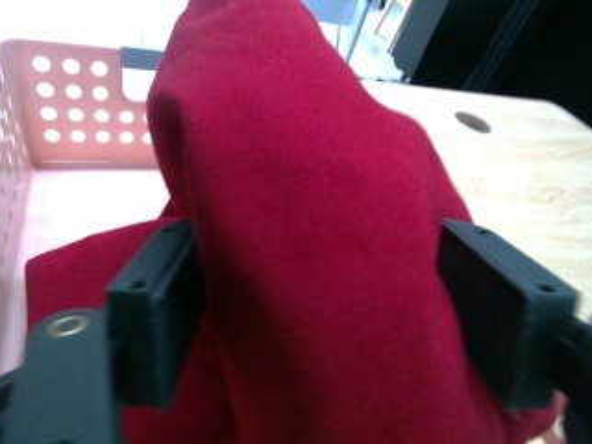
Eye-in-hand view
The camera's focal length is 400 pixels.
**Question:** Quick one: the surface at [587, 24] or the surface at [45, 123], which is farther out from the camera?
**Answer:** The surface at [587, 24].

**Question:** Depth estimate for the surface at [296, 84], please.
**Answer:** 0.3ft.

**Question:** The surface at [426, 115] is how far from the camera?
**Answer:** 1.6ft.

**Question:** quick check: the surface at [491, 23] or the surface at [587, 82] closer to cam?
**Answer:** The surface at [587, 82].

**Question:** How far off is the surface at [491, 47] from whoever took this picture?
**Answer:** 5.1ft.

